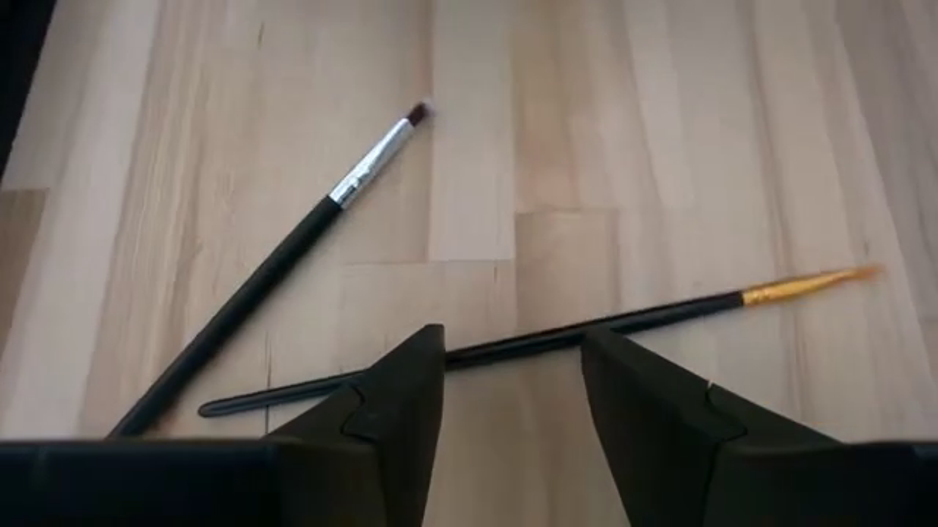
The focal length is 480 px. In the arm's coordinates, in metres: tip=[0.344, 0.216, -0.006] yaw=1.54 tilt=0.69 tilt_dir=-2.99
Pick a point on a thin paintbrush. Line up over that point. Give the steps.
Thin paintbrush: at (538, 343)
Where the gripper would land: (518, 354)
Offset right in the image ≈ 0.005 m
Offset up in the image ≈ 0.003 m
Image right, in the arm's axes = (cos(yaw), sin(yaw)) = (cos(1.54), sin(1.54)) = (0.031, 1.000)
Image up, in the arm's axes = (-sin(yaw), cos(yaw)) = (-1.000, 0.031)
Move = offset right × image right + offset up × image up = 0.005 × (0.031, 1.000) + 0.003 × (-1.000, 0.031) = (-0.003, 0.005) m
Target = tip + move = (0.344, 0.216) + (-0.003, 0.005) = (0.341, 0.221) m
Distance to move = √((-0.003)² + 0.005²) = 0.006 m
Lined up before the move (within 0.02 m)? 0.006 < 0.02, so yes
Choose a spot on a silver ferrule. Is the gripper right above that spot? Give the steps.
Silver ferrule: at (370, 167)
Where the gripper would land: (518, 354)
Offset right in the image ≈ -0.040 m
Offset up in the image ≈ 0.053 m
Image right, in the arm's axes = (cos(yaw), sin(yaw)) = (cos(1.54), sin(1.54)) = (0.031, 1.000)
Image up, in the arm's axes = (-sin(yaw), cos(yaw)) = (-1.000, 0.031)
Move = offset right × image right + offset up × image up = -0.040 × (0.031, 1.000) + 0.053 × (-1.000, 0.031) = (-0.054, -0.038) m
Target = tip + move = (0.344, 0.216) + (-0.054, -0.038) = (0.290, 0.178) m
Distance to move = √((-0.054)² + (-0.038)²) = 0.066 m
Lined up (within 0.02 m)? 0.066 ≥ 0.02, so no
